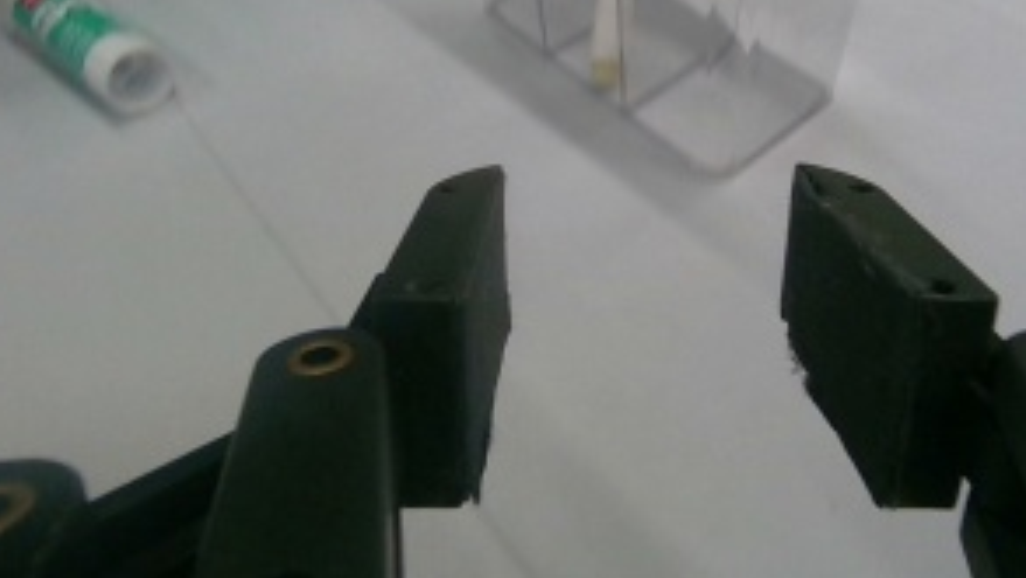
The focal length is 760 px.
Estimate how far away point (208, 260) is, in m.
0.228
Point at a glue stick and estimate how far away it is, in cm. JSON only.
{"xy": [103, 54], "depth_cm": 25.9}
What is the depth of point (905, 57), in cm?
26.4
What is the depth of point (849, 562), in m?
0.163
